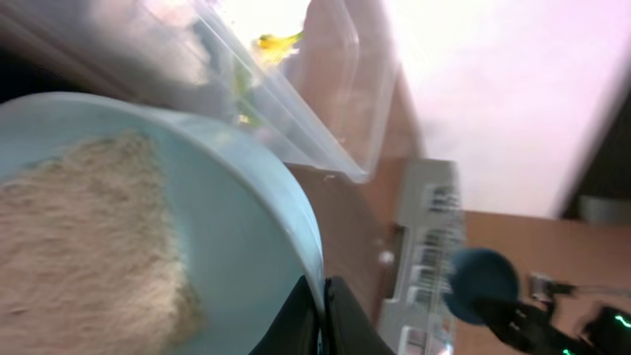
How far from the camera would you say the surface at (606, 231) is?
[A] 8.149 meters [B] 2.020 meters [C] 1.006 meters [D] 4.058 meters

[C]

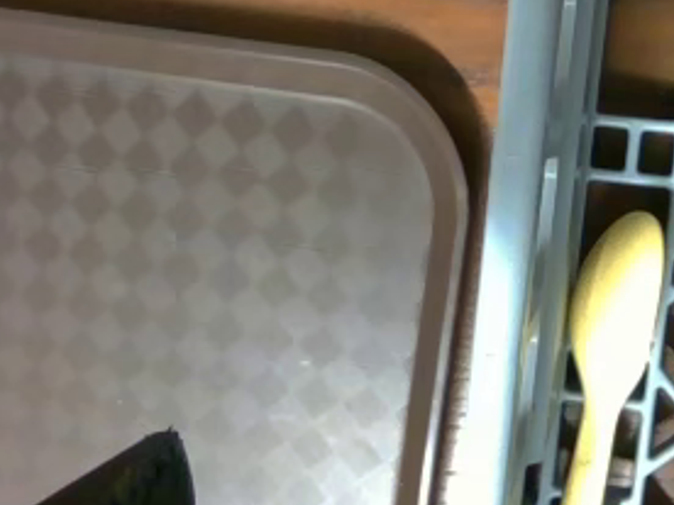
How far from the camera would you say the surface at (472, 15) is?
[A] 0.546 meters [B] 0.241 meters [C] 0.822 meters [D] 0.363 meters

[B]

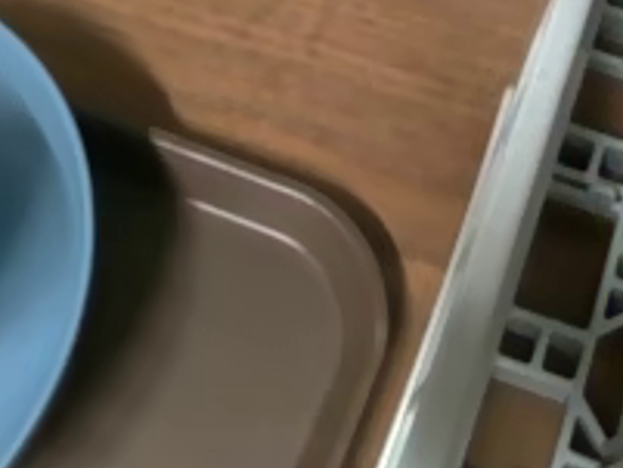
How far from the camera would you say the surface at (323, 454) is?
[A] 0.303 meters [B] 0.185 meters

[A]

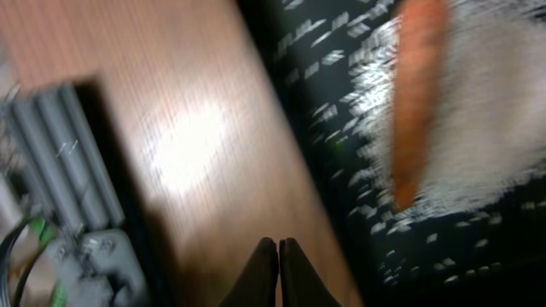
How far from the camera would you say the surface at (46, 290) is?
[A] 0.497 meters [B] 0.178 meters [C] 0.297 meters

[B]

